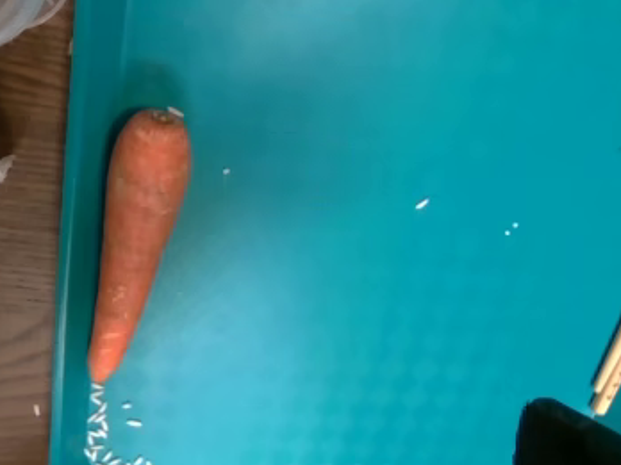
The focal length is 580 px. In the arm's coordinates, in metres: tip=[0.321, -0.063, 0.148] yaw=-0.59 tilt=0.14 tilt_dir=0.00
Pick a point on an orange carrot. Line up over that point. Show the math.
Orange carrot: pixel (147, 179)
Going straight down, the gripper lands at: (196, 159)
Gap right in the picture: about -0.019 m
Gap up in the picture: about 0.002 m
Picture right, in the arm's axes = (cos(yaw), sin(yaw)) = (cos(-0.59), sin(-0.59)) = (0.831, -0.556)
Picture up, in the arm's axes = (-sin(yaw), cos(yaw)) = (0.556, 0.831)
Move = gap right * picture right + gap up * picture up = -0.019 * (0.831, -0.556) + 0.002 * (0.556, 0.831) = (-0.015, 0.012) m
Goal = tip + move = (0.321, -0.063) + (-0.015, 0.012) = (0.306, -0.051) m
Distance to move = sqrt((-0.015)^2 + 0.012^2) = 0.019 m
Lined up before moving (within 0.02 m)? 0.019 < 0.02, so yes
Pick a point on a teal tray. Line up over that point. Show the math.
Teal tray: pixel (445, 63)
Going straight down, the gripper lands at: (196, 159)
Gap right in the picture: about 0.099 m
Gap up in the picture: about 0.039 m
Picture right, in the arm's axes = (cos(yaw), sin(yaw)) = (cos(-0.59), sin(-0.59)) = (0.831, -0.556)
Picture up, in the arm's axes = (-sin(yaw), cos(yaw)) = (0.556, 0.831)
Move = gap right * picture right + gap up * picture up = 0.099 * (0.831, -0.556) + 0.039 * (0.556, 0.831) = (0.104, -0.023) m
Goal = tip + move = (0.321, -0.063) + (0.104, -0.023) = (0.425, -0.086) m
Distance to move = sqrt(0.104^2 + (-0.023)^2) = 0.107 m
Lined up before moving (within 0.02 m)? 0.107 >= 0.02, so no
